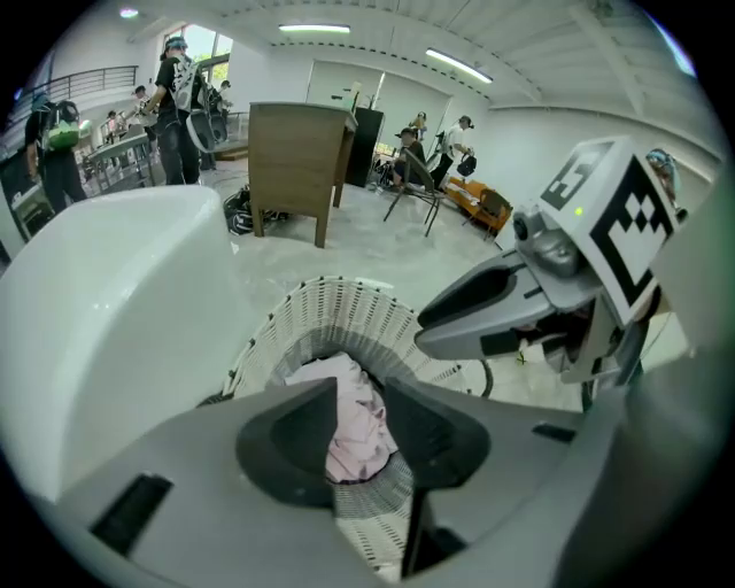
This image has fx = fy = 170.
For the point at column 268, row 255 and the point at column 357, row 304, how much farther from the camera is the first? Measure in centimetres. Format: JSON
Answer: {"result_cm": 50.5}
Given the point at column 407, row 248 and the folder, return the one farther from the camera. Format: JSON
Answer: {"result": null}
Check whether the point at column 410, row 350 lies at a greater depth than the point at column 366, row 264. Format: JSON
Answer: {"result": false}
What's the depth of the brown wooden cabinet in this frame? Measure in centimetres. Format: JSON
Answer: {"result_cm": 64.2}
